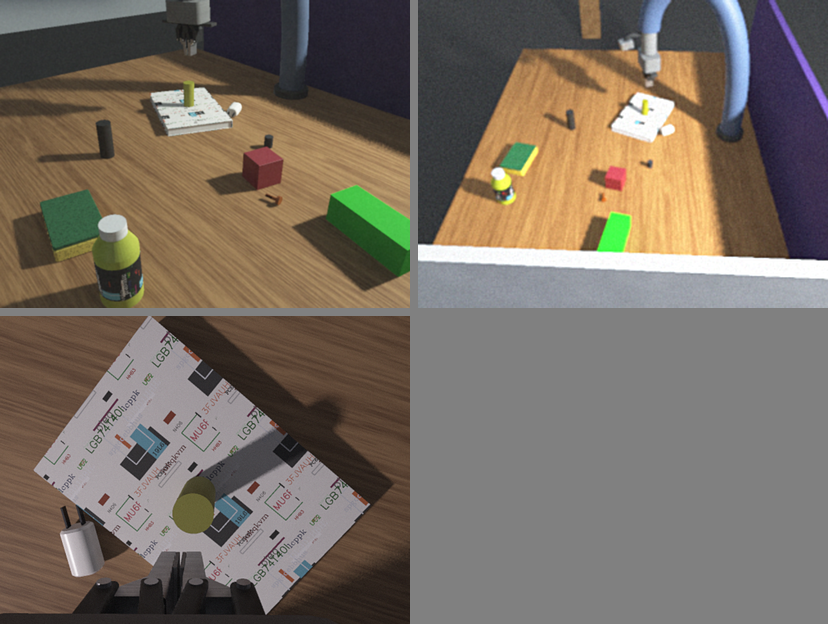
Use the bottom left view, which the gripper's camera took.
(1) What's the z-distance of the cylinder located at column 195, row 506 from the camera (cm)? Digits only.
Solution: 20.4
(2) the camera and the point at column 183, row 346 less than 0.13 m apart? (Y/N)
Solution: N
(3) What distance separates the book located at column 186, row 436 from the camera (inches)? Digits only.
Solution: 10.0
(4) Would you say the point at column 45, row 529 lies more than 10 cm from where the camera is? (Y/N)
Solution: Y
